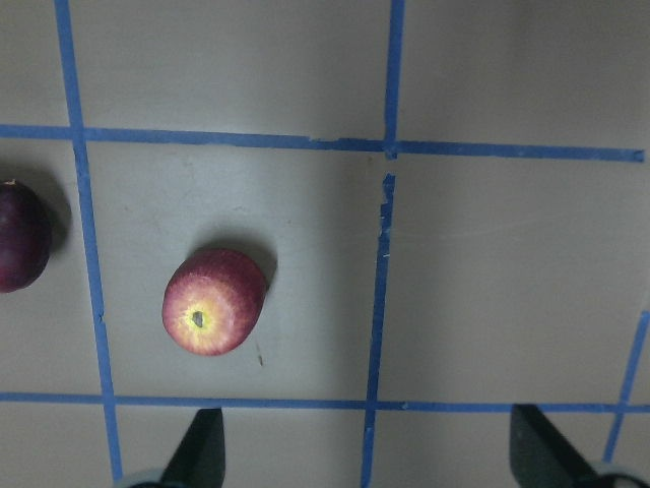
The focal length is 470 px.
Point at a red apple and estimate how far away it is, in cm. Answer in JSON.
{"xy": [213, 300], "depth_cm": 33.5}
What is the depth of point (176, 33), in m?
0.34
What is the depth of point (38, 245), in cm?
34.9
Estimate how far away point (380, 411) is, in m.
0.45
